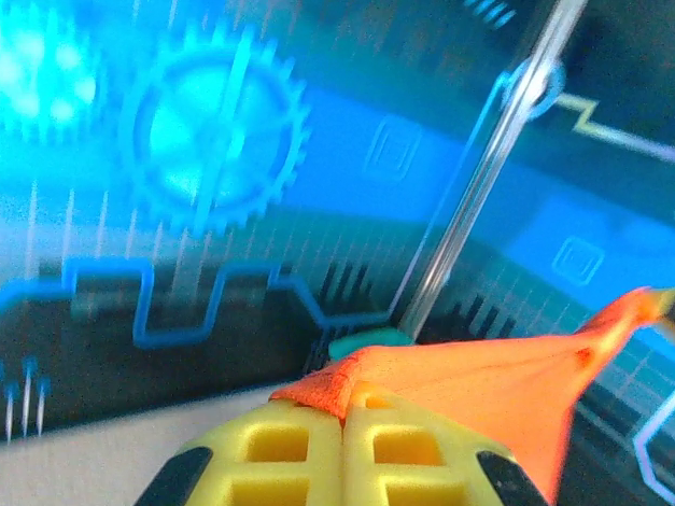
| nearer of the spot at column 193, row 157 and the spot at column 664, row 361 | the spot at column 193, row 157 |
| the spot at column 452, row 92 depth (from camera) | 78 cm |
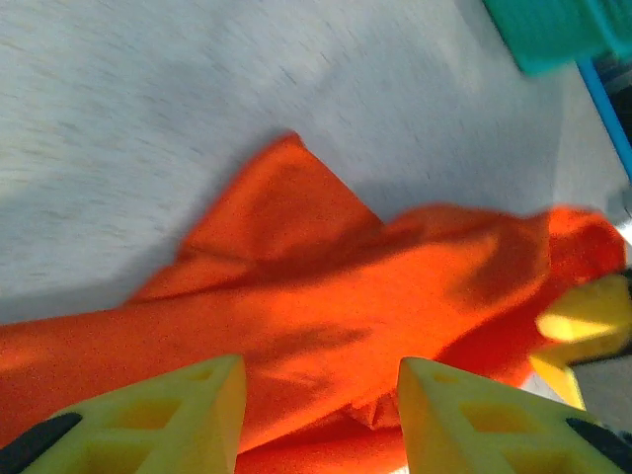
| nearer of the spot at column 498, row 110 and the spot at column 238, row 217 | the spot at column 238, row 217 |
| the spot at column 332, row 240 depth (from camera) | 28 cm |
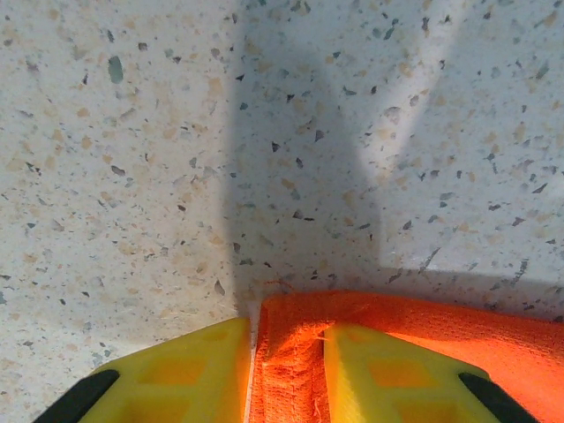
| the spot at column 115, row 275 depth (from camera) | 9 cm |
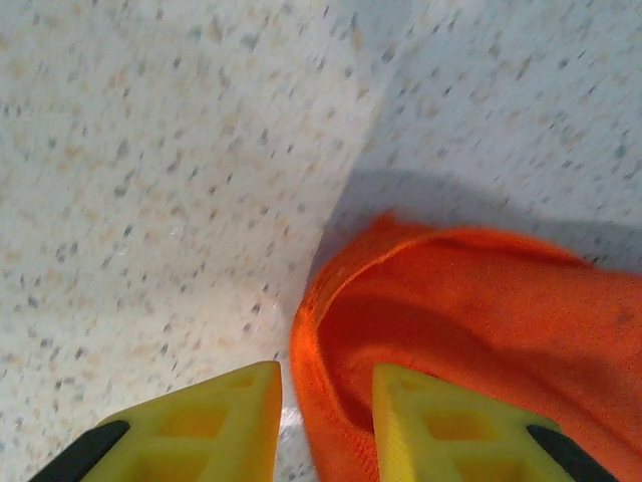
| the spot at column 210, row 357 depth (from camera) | 12 cm |
